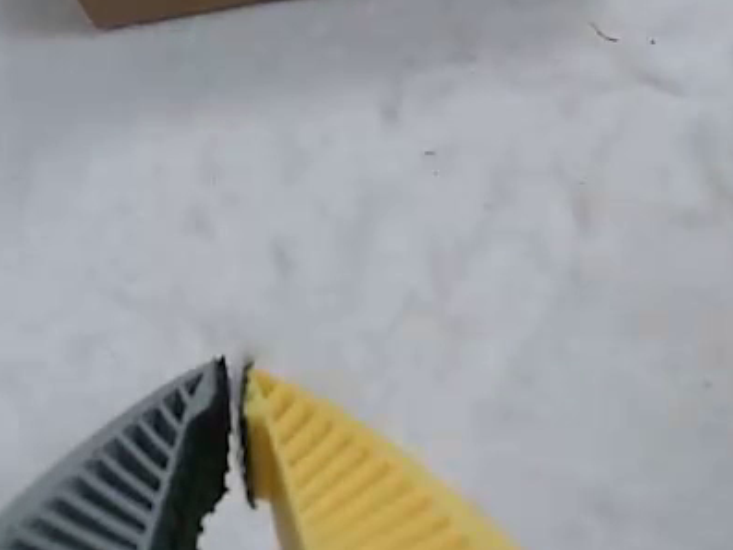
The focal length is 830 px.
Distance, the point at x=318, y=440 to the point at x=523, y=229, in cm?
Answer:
11.1 cm.
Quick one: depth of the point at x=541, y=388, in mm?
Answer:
194 mm.
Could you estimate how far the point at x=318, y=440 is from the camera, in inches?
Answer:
4.7 in.
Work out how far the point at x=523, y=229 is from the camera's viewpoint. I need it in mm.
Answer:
213 mm.
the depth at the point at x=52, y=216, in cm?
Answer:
23.9 cm.
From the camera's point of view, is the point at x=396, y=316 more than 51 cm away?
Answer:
Nope.
